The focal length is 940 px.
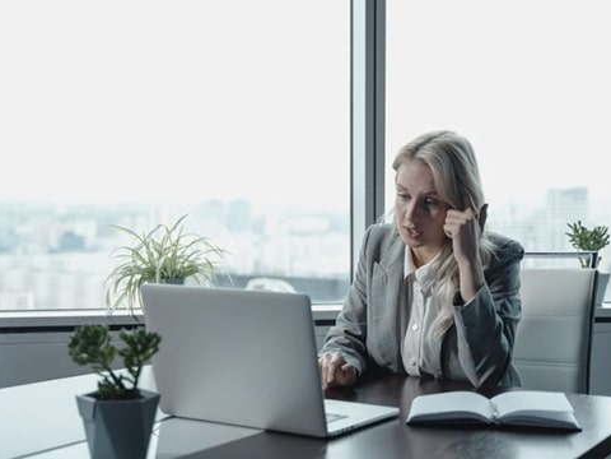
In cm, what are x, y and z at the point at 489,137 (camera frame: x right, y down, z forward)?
(72, -36, 369)

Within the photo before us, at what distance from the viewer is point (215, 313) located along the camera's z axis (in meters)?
1.55

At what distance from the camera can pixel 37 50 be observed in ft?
11.2

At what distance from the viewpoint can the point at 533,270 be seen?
2.48m

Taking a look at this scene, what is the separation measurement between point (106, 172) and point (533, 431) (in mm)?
2283

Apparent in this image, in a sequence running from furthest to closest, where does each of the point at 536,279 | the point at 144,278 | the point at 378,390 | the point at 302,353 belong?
the point at 144,278, the point at 536,279, the point at 378,390, the point at 302,353

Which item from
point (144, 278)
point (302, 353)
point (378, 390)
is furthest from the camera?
point (144, 278)

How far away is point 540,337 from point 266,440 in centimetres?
110

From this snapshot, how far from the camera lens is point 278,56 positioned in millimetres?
3618

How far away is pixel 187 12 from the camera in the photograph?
3529 mm

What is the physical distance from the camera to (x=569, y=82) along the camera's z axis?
370 cm

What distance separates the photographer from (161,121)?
3.54m

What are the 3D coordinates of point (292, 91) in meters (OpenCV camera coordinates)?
(-0.05, -0.54, 3.64)

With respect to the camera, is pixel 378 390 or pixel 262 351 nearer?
pixel 262 351

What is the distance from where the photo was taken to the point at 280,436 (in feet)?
5.11

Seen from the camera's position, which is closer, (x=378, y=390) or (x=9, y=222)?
(x=378, y=390)

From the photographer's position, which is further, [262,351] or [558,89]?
[558,89]

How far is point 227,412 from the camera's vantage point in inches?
63.6

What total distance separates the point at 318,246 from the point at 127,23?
1.11m

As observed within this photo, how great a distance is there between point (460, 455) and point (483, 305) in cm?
71

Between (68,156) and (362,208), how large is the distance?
1.12m

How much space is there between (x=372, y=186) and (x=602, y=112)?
98 cm

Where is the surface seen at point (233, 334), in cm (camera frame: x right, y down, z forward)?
(-12, 17, 154)
